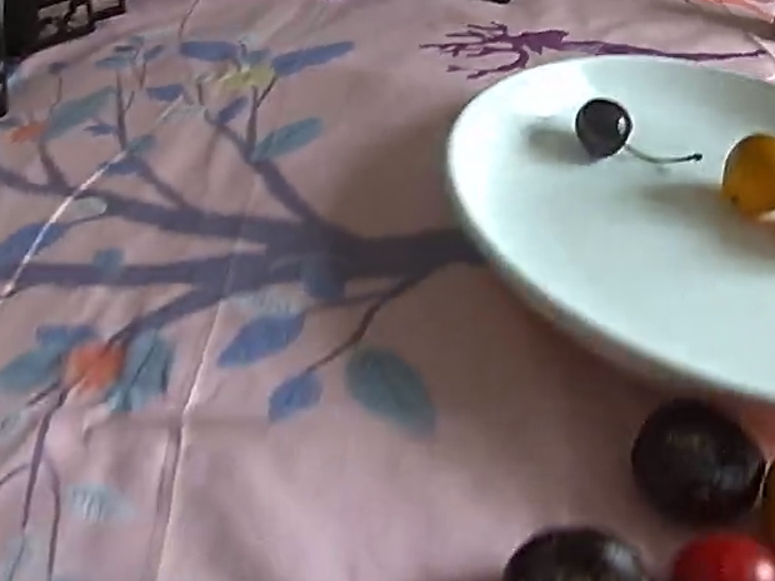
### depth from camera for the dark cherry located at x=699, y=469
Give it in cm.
Somewhere near 22 centimetres.

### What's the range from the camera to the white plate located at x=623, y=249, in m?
Close to 0.31 metres.

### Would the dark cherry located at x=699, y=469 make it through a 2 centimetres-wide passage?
nope

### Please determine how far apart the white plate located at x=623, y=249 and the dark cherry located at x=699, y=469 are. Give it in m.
Roughly 0.12 metres.

